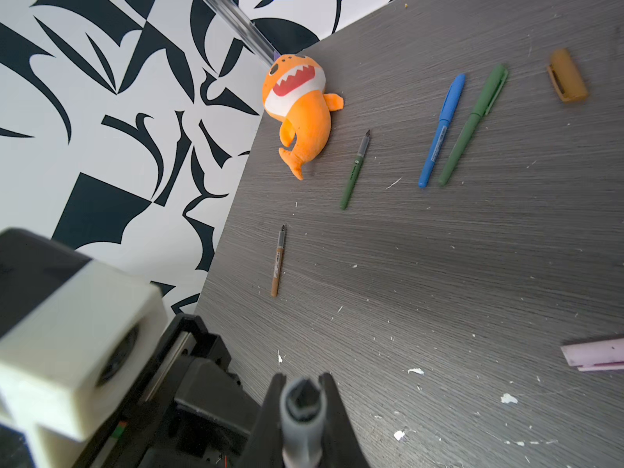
Looking at the gripper, you'd find the green pen at (494, 85) off to the right in this shot.
The sideways direction that takes the gripper away from the blue pen at (455, 91) is left.
